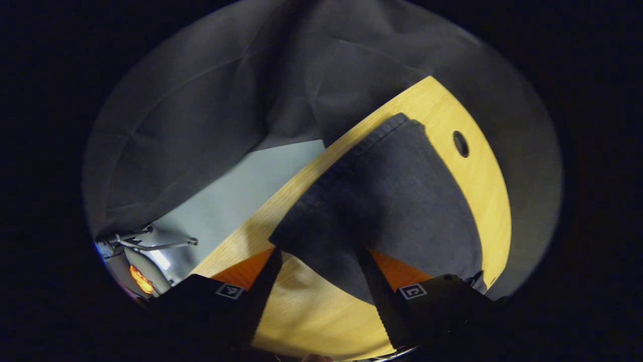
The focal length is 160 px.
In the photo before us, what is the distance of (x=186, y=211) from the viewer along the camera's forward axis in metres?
0.710

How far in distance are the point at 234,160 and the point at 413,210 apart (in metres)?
0.721

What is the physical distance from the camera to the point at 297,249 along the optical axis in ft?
0.499

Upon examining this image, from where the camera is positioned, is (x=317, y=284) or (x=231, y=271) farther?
(x=317, y=284)

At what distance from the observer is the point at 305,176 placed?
163mm

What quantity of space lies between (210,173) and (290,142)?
1.493 ft

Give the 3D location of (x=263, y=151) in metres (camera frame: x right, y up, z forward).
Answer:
(-0.318, 0.208, 0.839)

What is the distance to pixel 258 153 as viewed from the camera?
83.4cm

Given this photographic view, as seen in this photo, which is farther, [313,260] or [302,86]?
[302,86]

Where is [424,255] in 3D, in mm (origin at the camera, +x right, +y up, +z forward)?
(150, -116, 175)

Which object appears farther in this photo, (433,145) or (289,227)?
(433,145)

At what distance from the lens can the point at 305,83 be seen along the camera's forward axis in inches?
16.56

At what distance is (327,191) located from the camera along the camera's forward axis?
162 mm

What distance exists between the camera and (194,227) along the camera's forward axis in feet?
2.353

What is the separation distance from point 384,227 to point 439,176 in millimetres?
129

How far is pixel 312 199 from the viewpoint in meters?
0.157

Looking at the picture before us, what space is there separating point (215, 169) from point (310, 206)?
2.198ft
